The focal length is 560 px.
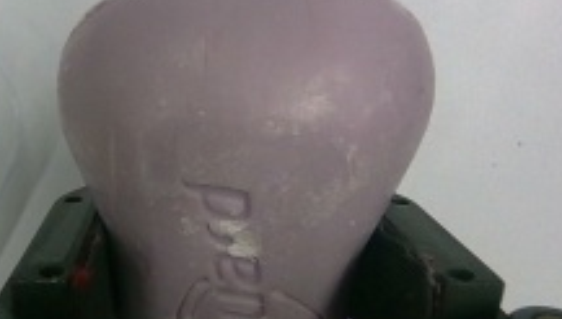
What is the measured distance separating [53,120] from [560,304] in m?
0.14

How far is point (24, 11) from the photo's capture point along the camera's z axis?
0.13m

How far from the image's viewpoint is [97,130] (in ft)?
0.24

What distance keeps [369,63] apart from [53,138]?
0.289ft

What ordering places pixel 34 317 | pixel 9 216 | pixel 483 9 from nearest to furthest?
1. pixel 34 317
2. pixel 9 216
3. pixel 483 9

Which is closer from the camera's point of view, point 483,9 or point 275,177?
point 275,177

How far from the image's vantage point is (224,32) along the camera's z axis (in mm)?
72

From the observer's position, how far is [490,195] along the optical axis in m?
0.15

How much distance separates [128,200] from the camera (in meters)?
0.07

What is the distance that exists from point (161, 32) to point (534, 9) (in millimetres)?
113

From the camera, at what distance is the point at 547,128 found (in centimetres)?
15.4

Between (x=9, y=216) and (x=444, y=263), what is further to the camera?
(x=9, y=216)

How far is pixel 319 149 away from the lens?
0.236 feet

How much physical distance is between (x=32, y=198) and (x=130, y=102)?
0.249 feet

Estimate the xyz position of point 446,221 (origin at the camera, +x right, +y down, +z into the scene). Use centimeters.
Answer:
(4.1, 1.6, 15.0)

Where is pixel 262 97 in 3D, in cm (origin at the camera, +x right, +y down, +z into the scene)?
(-0.3, -0.7, 7.0)

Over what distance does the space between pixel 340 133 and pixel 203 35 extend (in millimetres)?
21

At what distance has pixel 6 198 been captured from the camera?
0.13 metres

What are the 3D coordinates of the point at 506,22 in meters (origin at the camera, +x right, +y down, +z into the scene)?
(0.053, -0.033, 0.152)

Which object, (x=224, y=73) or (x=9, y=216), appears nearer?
(x=224, y=73)

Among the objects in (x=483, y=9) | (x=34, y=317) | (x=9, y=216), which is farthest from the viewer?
(x=483, y=9)

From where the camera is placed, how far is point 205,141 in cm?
7.0

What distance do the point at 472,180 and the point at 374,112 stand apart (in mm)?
86
